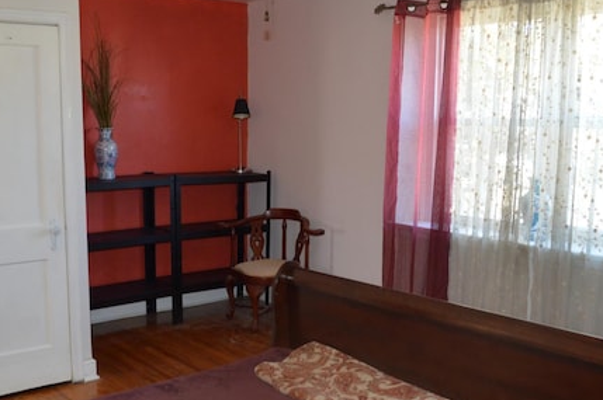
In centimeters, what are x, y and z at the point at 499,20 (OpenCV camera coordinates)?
(108, -98, 383)

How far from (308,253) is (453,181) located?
1.46 metres

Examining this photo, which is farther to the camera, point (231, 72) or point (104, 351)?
point (231, 72)

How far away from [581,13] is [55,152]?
2811mm

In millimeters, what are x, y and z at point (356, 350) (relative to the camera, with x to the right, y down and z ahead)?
(222, 611, 2751)

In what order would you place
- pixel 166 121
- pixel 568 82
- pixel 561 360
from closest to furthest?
pixel 561 360
pixel 568 82
pixel 166 121

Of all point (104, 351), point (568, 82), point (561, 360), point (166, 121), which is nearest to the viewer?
point (561, 360)

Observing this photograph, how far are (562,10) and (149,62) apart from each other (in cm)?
291

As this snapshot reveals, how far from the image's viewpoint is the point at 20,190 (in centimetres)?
362

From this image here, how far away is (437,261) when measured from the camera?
13.5ft

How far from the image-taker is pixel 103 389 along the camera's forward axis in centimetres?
380

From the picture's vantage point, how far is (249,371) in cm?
265

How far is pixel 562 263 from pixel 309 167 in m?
2.13

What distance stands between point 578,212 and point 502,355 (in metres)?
1.53

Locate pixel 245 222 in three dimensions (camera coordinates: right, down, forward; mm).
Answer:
(-415, 167, 5011)

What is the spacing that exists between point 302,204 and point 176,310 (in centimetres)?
126

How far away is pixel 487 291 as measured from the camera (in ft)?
12.9

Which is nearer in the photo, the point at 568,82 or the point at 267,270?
the point at 568,82

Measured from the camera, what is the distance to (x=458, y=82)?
4017 mm

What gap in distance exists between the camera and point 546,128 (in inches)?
142

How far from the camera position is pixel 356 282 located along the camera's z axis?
281 centimetres

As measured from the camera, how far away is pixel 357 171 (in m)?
4.79
